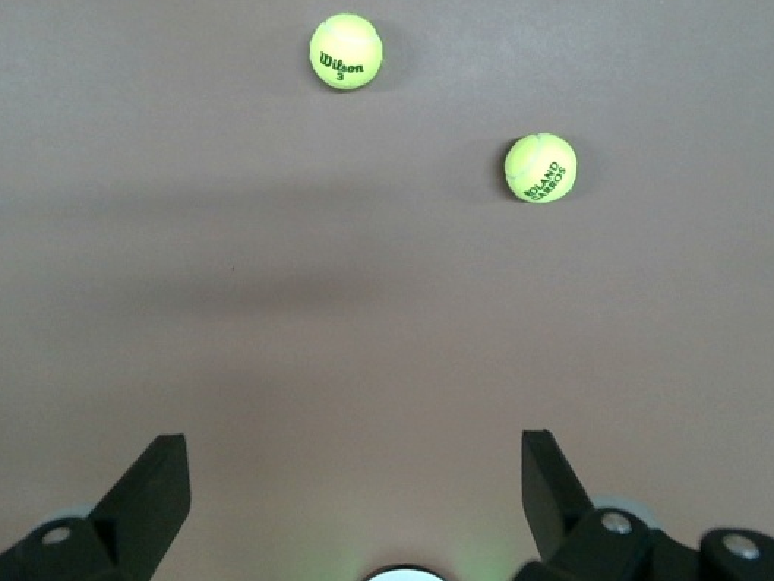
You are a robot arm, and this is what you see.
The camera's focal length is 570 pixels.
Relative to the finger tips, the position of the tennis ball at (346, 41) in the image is higher.
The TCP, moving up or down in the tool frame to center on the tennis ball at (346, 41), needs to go 191 millimetres up.
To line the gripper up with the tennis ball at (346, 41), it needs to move 28 millimetres left.
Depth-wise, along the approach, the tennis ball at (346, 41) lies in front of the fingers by 366 millimetres.
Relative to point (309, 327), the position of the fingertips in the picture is lower.
